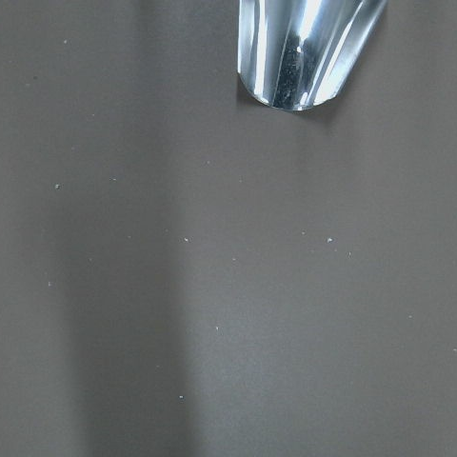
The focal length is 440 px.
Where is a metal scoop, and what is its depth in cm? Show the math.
Location: (310, 48)
Opposite edges: (237, 55), (359, 55)
Span in pixels = 359 - 237 = 122 px
True span ≈ 8.1 cm
Depth = focal length × true span / span in pixels = 440 × 8.1 / 122 = 29.2 cm
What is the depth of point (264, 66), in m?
0.296
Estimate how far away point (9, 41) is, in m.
0.319
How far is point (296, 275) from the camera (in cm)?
32.1
